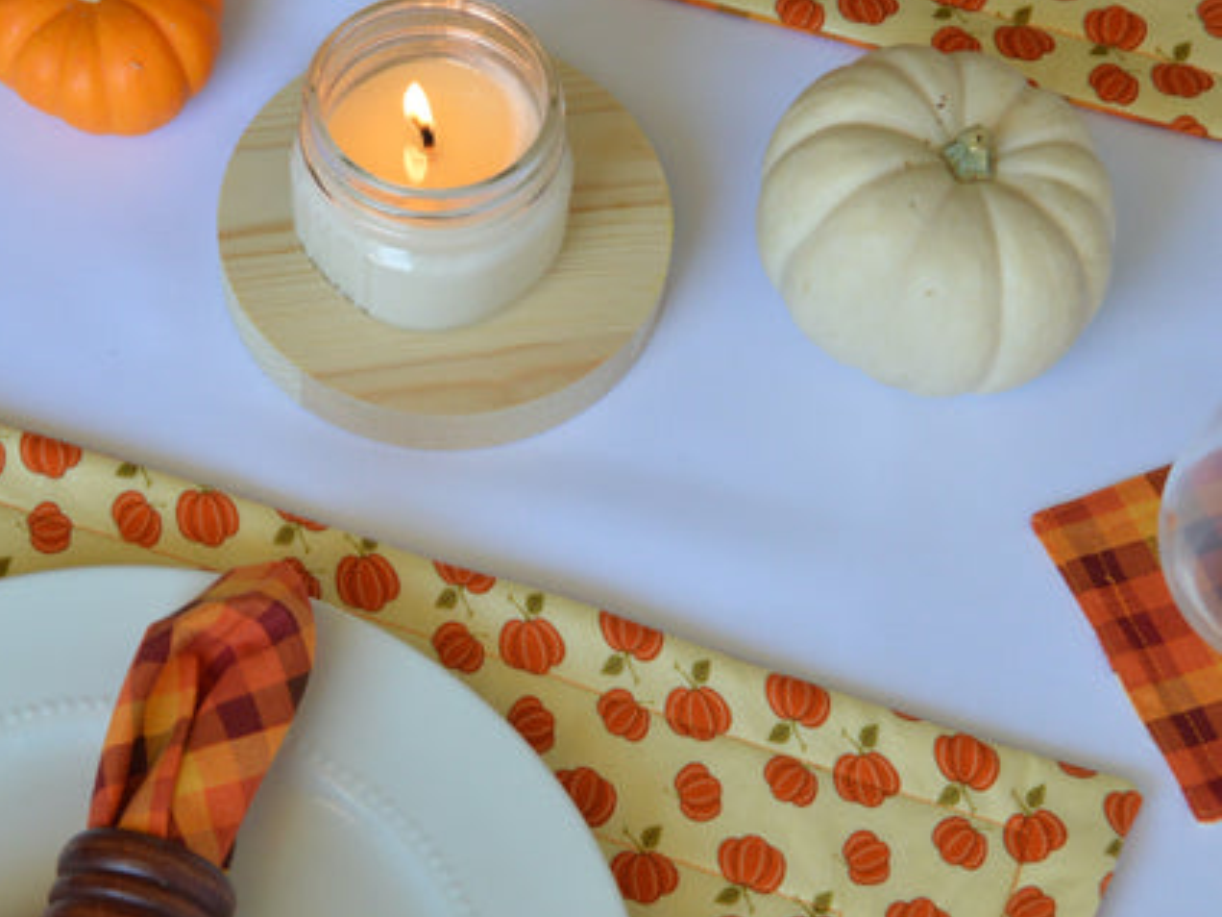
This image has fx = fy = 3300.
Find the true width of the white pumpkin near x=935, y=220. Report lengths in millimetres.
102 millimetres
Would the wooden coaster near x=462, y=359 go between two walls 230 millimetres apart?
Yes
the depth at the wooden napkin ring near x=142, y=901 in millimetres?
822 millimetres
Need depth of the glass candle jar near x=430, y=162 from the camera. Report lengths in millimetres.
920 millimetres
